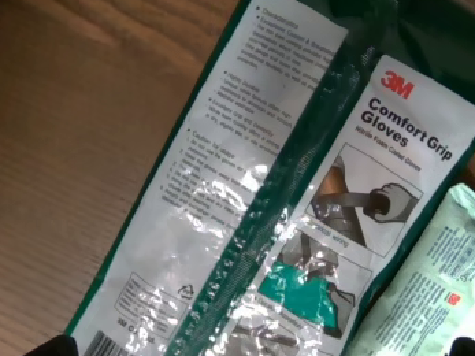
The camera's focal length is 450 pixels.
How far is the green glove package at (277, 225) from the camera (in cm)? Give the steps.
True size ≈ 12.8 cm
Endpoints: (161, 152), (377, 288)
Size in the image = √((377 − 161)² + (288 − 152)²) = 255 px
Distance from the camera = focal length × true size ÷ size in the image = 450 × 12.8 ÷ 255 = 22.6 cm
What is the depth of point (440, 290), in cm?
21.4
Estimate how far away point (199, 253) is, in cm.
22.6
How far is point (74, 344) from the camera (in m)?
0.093
